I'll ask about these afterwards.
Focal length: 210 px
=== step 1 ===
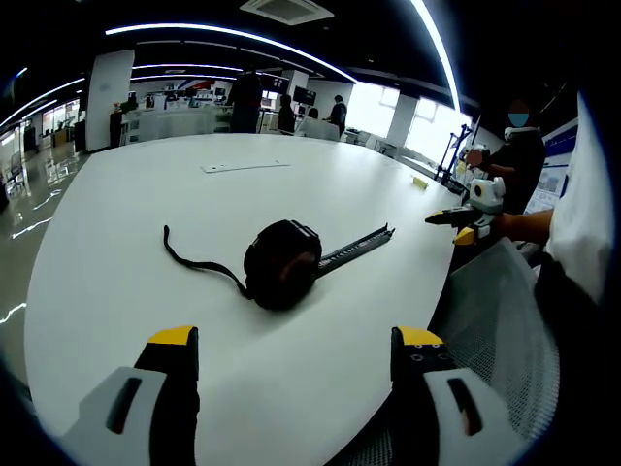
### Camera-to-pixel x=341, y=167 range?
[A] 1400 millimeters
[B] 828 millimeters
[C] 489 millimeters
[B] 828 millimeters

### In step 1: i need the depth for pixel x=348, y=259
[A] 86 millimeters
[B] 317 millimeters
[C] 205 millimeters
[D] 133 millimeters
[B] 317 millimeters

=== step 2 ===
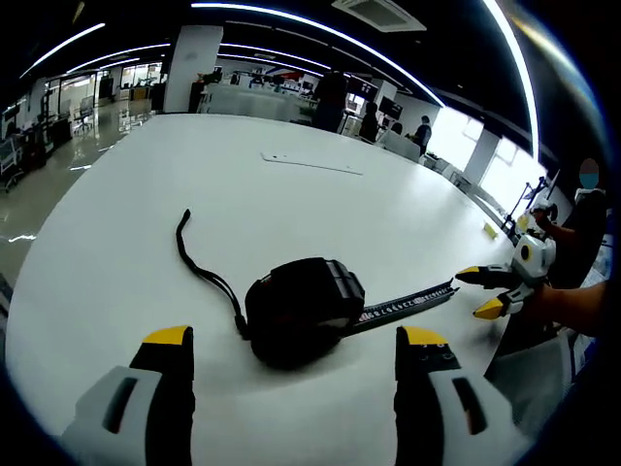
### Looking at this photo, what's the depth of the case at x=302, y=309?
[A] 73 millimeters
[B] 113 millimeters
[B] 113 millimeters

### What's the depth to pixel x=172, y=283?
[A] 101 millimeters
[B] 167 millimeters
[B] 167 millimeters

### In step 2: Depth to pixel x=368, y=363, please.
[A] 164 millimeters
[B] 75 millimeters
[A] 164 millimeters

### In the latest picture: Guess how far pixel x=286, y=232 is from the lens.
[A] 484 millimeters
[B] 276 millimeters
[B] 276 millimeters

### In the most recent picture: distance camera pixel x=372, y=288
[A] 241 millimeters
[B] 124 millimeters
[A] 241 millimeters

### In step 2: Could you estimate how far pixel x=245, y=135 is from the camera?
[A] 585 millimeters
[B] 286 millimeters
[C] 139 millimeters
[A] 585 millimeters

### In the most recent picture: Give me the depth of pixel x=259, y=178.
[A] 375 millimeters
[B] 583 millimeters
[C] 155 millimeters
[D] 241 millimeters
[A] 375 millimeters

